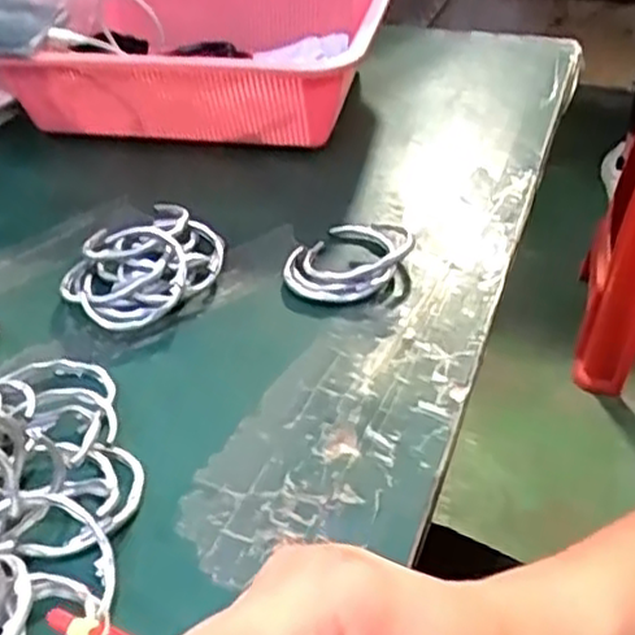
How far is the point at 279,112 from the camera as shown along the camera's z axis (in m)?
0.550

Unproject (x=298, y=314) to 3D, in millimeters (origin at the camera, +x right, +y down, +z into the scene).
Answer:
(-11, -2, 450)

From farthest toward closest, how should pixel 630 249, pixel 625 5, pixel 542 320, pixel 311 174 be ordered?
pixel 625 5, pixel 542 320, pixel 630 249, pixel 311 174

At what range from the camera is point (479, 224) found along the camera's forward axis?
0.502 meters

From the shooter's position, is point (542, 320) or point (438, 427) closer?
point (438, 427)

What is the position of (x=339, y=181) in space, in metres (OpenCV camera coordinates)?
(0.016, -0.097, 0.560)

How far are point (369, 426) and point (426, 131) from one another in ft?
0.930

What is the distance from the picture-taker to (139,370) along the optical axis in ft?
1.386

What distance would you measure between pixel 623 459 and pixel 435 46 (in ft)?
2.609

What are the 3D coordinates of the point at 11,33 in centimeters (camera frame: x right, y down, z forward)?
(-21.3, -19.8, 53.9)

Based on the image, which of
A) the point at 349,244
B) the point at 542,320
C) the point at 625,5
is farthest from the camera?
the point at 625,5

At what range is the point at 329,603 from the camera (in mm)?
175

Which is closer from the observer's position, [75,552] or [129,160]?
[75,552]

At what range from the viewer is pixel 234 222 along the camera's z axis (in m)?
0.519

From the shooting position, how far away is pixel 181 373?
422 millimetres

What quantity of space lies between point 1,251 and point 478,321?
31.6 centimetres

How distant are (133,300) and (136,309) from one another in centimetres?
1.1

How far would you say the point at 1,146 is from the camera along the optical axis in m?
0.617

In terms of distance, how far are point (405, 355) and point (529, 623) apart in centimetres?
22.5

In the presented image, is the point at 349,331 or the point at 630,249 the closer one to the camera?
the point at 349,331

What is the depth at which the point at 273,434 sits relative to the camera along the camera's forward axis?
15.19 inches

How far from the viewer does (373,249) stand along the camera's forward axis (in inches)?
19.16

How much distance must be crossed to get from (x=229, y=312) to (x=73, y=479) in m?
0.134
